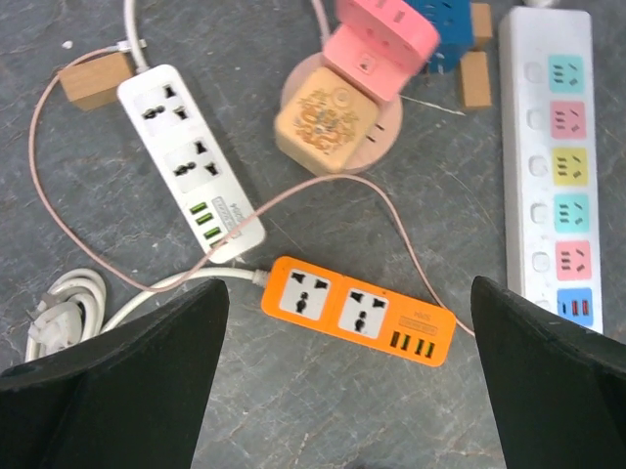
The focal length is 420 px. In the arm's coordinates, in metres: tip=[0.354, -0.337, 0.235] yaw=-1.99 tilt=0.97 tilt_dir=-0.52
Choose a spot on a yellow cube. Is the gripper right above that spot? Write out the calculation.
Yellow cube: pixel (327, 117)
Going straight down, the gripper lands at: (316, 277)
Gap right in the picture ≈ 0.004 m
Gap up in the picture ≈ 0.108 m
Picture right, in the arm's axes = (cos(yaw), sin(yaw)) = (cos(-1.99), sin(-1.99)) = (-0.407, -0.913)
Picture up, in the arm's axes = (-sin(yaw), cos(yaw)) = (0.913, -0.407)
Move = gap right × picture right + gap up × picture up = 0.004 × (-0.407, -0.913) + 0.108 × (0.913, -0.407) = (0.097, -0.048) m
Goal = tip + move = (0.354, -0.337) + (0.097, -0.048) = (0.451, -0.385) m
Length of the move = √(0.097² + (-0.048)²) = 0.108 m
Lined up (within 0.02 m)? 0.108 ≥ 0.02, so no
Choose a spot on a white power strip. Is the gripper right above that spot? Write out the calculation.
White power strip: pixel (155, 95)
Going straight down, the gripper lands at: (316, 277)
Gap right in the picture ≈ -0.123 m
Gap up in the picture ≈ 0.141 m
Picture right, in the arm's axes = (cos(yaw), sin(yaw)) = (cos(-1.99), sin(-1.99)) = (-0.407, -0.913)
Picture up, in the arm's axes = (-sin(yaw), cos(yaw)) = (0.913, -0.407)
Move = gap right × picture right + gap up × picture up = -0.123 × (-0.407, -0.913) + 0.141 × (0.913, -0.407) = (0.179, 0.055) m
Goal = tip + move = (0.354, -0.337) + (0.179, 0.055) = (0.533, -0.282) m
Length of the move = √(0.179² + 0.055²) = 0.187 m
Lined up (within 0.02 m)? 0.187 ≥ 0.02, so no
